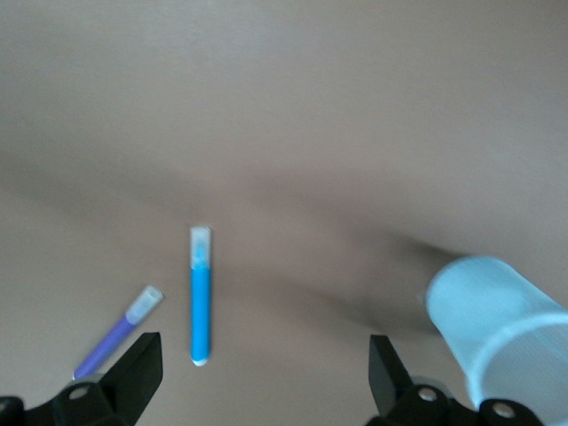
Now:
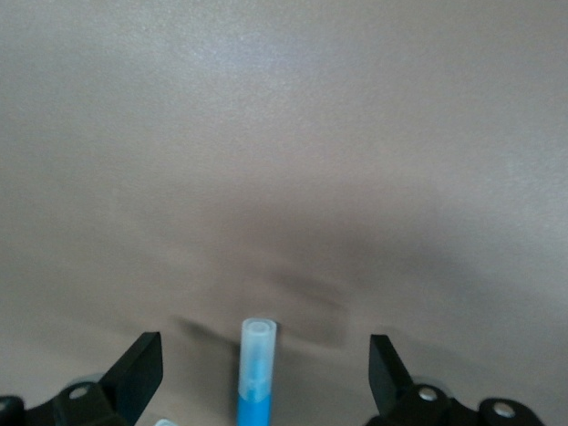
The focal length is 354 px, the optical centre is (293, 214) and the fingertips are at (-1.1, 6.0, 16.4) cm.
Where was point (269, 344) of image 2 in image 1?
[207, 240]
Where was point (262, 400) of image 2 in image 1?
[203, 269]
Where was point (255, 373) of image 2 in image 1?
[199, 254]
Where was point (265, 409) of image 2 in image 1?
[206, 275]
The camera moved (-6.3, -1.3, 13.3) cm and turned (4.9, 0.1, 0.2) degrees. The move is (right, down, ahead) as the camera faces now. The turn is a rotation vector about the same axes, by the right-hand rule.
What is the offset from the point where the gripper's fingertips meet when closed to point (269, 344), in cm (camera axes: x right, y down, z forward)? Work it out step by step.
Match in image 1: (207, 240)
Lens distortion: small
Corrected for the turn = (207, 240) rotated by (-4.9, -0.1, -0.2) degrees = (206, 271)
Disparity in y = 271 − 344 = -73 px
Pixels from centre = 271 − 214 = 57 px
Depth = (focal length × move down − pixels from centre × move ahead) ÷ disparity = (354 × (-1.3) − 57 × 13.3) ÷ (-73) = (-460.2 − 758.1) ÷ (-73) = -1218.3 ÷ (-73) = 16.7 cm
Right of the camera = (x − centre x) × depth ÷ focal length = (269 − 293) × 16.7 ÷ 354 = -1.1 cm
Down from the camera = (y − centre y) × depth ÷ focal length = (344 − 214) × 16.7 ÷ 354 = 6.1 cm
From the fingertips = (right, down, depth) − fingertips = (-1.1, 6.1, 16.7) − (-1.1, 6.0, 16.4) = (0.0, 0.1, 0.3) cm
Would the fingertips close on that exact spot? yes
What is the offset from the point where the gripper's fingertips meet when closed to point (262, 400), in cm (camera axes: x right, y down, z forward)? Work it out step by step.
Match in image 1: (203, 269)
Lens distortion: small
Corrected for the turn = (203, 269) rotated by (-4.9, -0.1, -0.2) degrees = (201, 301)
Disparity in y = 301 − 400 = -99 px
Pixels from centre = 301 − 214 = 87 px
Depth = (focal length × move down − pixels from centre × move ahead) ÷ disparity = (354 × (-1.3) − 87 × 13.3) ÷ (-99) = (-460.2 − 1157.1) ÷ (-99) = -1617.3 ÷ (-99) = 16.3 cm
Right of the camera = (x − centre x) × depth ÷ focal length = (262 − 293) × 16.3 ÷ 354 = -1.4 cm
Down from the camera = (y − centre y) × depth ÷ focal length = (400 − 214) × 16.3 ÷ 354 = 8.6 cm
From the fingertips = (right, down, depth) − fingertips = (-1.4, 8.6, 16.3) − (-1.1, 6.0, 16.4) = (-0.3, 2.6, -0.1) cm
Would the fingertips close on that exact spot? no
